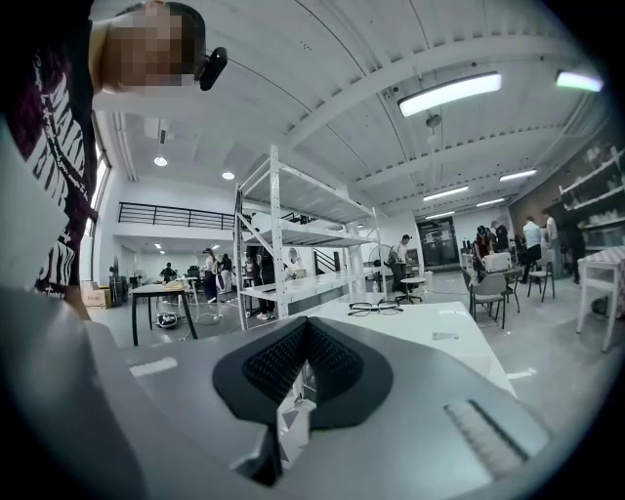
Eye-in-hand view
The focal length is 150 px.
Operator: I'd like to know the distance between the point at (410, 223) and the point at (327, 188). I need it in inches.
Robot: 187.3 inches
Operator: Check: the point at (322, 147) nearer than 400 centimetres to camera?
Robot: yep
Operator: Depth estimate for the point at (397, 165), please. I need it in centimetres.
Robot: 251.4 centimetres
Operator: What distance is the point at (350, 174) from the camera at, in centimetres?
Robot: 286.0 centimetres
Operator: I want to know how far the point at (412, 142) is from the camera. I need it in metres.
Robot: 1.834 metres
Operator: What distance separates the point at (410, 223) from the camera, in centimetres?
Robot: 463.7 centimetres
